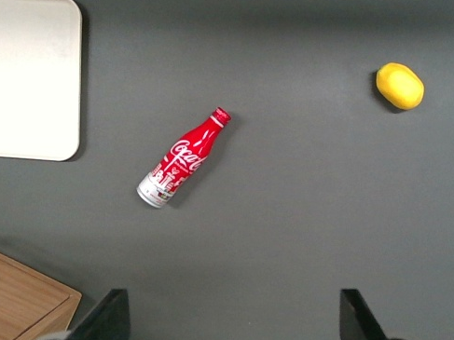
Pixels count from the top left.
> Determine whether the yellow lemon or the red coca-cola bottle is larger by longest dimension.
the red coca-cola bottle
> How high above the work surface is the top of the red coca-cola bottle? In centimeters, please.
4.6 cm
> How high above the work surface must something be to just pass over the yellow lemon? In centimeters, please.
4.4 cm
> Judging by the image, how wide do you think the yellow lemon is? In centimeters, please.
5.4 cm
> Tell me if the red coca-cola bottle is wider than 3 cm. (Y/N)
Y
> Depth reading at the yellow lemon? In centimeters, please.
55.0 cm
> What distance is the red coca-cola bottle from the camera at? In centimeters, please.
56.5 cm
